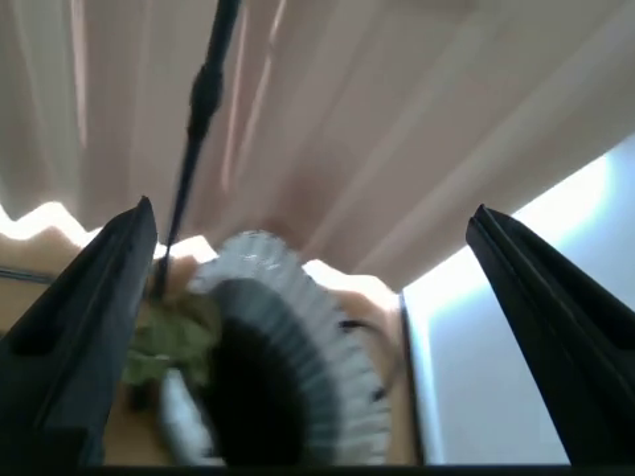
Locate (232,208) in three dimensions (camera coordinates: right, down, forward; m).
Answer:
(-0.215, -0.074, 1.060)

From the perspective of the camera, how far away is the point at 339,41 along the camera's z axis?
2.295 ft

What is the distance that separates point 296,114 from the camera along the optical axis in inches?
32.48

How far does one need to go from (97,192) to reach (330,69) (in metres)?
0.597

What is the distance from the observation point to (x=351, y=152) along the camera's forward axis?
93.5 cm

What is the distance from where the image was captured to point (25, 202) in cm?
93.9

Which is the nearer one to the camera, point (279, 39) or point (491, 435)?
point (279, 39)

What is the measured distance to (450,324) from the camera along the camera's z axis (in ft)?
3.781

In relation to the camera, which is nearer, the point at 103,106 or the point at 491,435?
the point at 103,106

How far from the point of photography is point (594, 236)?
85.3 centimetres

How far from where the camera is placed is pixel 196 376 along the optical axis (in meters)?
0.607

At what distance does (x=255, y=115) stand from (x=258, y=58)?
0.131 meters

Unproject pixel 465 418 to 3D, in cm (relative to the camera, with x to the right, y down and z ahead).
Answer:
(35.6, 43.9, 106.3)

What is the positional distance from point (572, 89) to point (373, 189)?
428mm

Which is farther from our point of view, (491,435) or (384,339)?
(384,339)

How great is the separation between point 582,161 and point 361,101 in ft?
1.437

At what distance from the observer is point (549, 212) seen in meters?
0.932

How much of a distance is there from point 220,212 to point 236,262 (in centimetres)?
27.7

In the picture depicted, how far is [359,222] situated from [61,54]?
0.750 meters

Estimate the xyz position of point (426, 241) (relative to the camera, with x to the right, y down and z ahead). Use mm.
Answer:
(285, 9, 1155)

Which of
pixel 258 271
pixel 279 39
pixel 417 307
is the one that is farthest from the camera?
pixel 417 307

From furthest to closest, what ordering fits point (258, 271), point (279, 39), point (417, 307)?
point (417, 307), point (258, 271), point (279, 39)

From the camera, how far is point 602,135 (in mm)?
802
